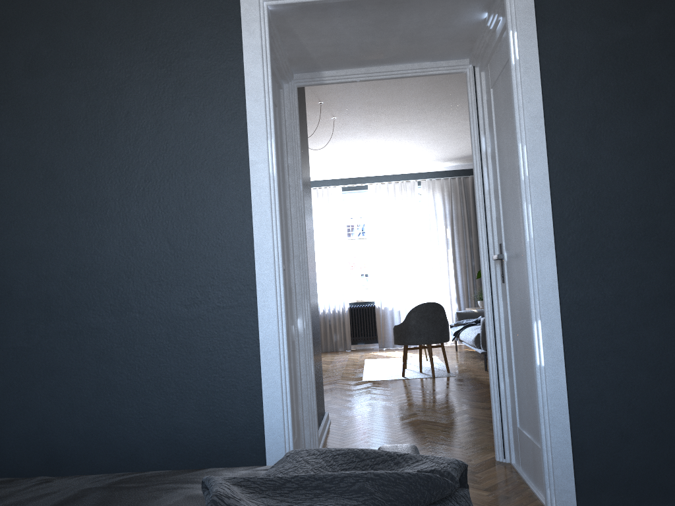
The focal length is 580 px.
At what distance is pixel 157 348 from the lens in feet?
7.77

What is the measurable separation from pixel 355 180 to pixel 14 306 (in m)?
8.00

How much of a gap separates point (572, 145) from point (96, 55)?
1.98 meters

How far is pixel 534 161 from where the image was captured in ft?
7.49

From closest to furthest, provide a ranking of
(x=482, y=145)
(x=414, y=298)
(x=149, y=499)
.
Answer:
(x=149, y=499), (x=482, y=145), (x=414, y=298)

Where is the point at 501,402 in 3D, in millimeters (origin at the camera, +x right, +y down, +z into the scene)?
(889, 756, 3158)

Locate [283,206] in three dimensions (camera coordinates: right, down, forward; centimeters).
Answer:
(-29, -30, 312)

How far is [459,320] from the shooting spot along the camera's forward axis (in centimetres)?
852

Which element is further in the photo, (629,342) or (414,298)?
(414,298)

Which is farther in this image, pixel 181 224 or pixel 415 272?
pixel 415 272

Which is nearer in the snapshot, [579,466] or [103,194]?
[579,466]

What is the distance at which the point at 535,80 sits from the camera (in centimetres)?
230

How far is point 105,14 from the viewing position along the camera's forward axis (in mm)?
2455

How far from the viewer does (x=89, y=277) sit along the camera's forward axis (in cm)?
240

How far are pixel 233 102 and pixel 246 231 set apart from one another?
1.76 ft

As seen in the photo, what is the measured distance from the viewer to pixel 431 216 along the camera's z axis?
9.75 m

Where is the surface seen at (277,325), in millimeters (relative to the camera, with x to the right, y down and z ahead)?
(-236, 252, 2316)

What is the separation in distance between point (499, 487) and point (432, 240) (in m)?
7.15

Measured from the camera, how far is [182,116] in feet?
7.91

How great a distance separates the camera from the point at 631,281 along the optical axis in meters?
2.27

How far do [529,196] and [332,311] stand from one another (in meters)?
7.64

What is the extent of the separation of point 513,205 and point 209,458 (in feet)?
5.83

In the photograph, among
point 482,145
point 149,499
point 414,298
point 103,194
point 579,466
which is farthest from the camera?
point 414,298
